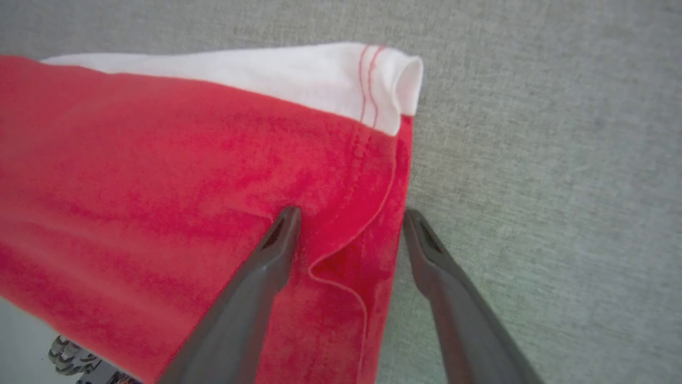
depth of the point at [460, 344] (m): 0.06
camera-to-point at [623, 38] distance (m): 0.08
the point at [490, 31] camera distance (m): 0.09
estimated depth of the point at [540, 15] (m): 0.08
